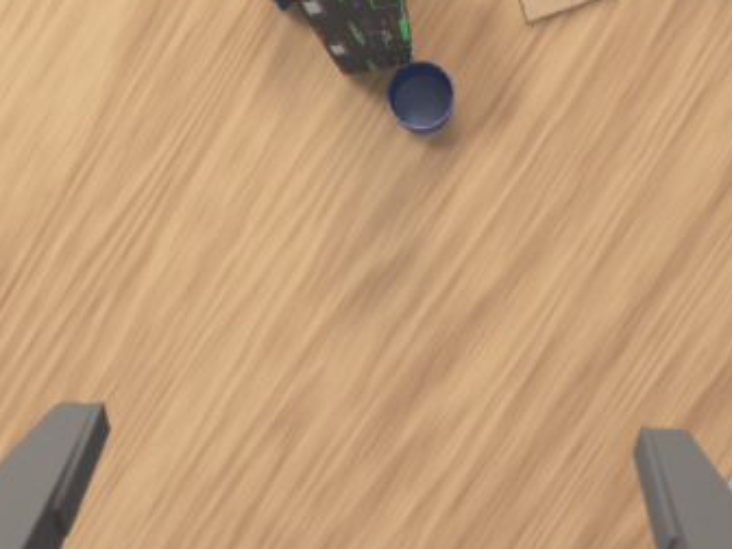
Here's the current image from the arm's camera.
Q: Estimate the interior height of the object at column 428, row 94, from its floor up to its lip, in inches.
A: 1
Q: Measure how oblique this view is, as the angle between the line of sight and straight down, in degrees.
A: 7
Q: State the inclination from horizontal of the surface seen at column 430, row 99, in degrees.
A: 0
